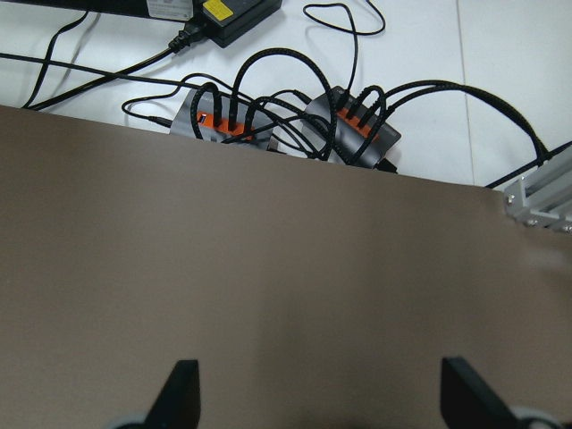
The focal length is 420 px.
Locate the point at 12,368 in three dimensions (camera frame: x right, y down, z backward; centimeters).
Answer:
(-16.7, 9.3, -25.2)

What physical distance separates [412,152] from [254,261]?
23.5 cm

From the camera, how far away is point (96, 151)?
31.8 cm

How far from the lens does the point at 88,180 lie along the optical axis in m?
0.308

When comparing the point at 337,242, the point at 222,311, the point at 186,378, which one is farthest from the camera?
the point at 337,242

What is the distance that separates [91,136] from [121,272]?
0.112 meters

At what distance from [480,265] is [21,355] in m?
0.334

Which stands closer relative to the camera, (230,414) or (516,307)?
(230,414)

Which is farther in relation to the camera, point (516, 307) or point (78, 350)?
point (516, 307)

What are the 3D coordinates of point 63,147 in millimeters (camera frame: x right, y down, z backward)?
(-169, -53, -315)

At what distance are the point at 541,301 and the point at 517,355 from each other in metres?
0.052

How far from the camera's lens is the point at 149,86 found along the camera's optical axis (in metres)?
0.421

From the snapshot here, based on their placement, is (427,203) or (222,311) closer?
(222,311)

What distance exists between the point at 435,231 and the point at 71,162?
29.0 centimetres

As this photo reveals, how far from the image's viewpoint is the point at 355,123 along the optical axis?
42.1 centimetres

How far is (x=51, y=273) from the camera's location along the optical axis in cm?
28.0

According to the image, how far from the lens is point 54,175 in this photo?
0.306 m

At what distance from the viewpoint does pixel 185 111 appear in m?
0.392

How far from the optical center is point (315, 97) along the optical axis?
45.0 cm

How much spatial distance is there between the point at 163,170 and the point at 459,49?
406mm

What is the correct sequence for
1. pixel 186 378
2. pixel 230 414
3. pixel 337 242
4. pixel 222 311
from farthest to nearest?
pixel 337 242 → pixel 222 311 → pixel 230 414 → pixel 186 378

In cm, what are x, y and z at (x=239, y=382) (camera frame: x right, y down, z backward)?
(-3.1, 10.8, -27.0)

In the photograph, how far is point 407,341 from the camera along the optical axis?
0.301m
